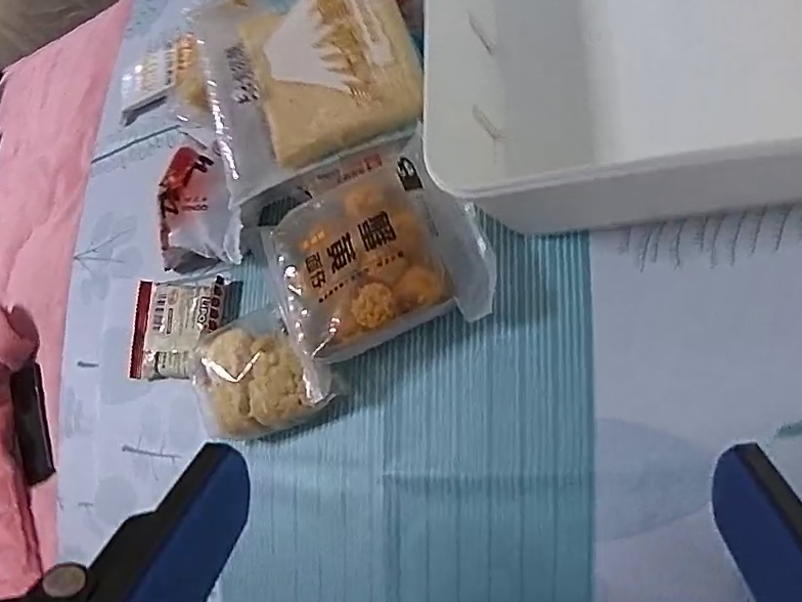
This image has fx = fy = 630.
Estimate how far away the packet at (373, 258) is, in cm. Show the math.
Physical span ≈ 8.7 cm
Endpoints: (333, 188), (413, 328)
Span in the image = sqrt((413 - 333)^2 + (328 - 188)^2) = 161 px
Depth = focal length * physical span / span in the image = 630 * 8.7 / 161 = 34.0 cm
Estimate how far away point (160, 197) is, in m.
0.35
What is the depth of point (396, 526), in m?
0.32
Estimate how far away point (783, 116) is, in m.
0.30
